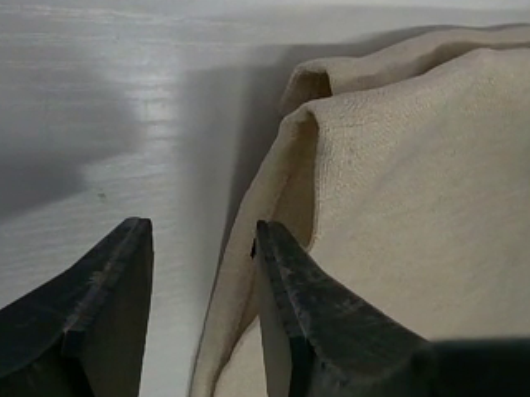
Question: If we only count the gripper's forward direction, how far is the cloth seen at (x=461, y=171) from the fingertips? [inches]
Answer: 2.6 inches.

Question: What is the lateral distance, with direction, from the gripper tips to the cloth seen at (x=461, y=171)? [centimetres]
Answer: 9.3 centimetres right.

